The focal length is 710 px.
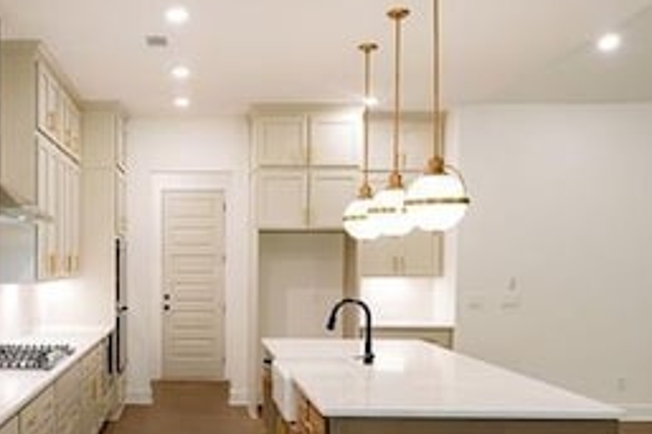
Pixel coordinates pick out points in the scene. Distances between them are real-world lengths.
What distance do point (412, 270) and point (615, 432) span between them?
13.2 ft

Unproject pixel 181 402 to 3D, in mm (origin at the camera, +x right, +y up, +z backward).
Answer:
(-1459, -1857, -6846)

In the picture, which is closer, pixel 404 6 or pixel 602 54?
pixel 404 6

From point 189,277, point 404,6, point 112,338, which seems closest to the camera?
point 404,6

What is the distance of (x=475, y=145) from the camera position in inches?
286

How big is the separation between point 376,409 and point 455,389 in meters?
0.63

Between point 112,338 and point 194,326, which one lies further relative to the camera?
point 194,326

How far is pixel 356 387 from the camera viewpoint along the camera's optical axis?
3422mm

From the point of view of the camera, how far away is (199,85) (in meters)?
6.07

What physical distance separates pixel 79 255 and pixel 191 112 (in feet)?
6.35

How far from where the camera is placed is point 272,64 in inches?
219

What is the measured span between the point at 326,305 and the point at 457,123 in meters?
2.21

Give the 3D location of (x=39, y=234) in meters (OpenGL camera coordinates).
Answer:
(-2.02, -0.12, -4.72)

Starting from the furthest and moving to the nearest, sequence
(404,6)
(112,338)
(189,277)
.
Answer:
(189,277)
(112,338)
(404,6)

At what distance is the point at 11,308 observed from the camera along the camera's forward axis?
4979 mm

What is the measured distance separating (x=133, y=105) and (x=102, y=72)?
1.25 m

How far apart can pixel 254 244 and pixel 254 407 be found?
157 centimetres

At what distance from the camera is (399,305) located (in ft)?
24.7

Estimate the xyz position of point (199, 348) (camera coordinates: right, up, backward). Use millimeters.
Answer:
(-1365, -1402, -7339)

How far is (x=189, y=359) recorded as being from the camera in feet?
24.0

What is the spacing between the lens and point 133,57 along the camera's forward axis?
511cm

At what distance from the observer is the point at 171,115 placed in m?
7.23
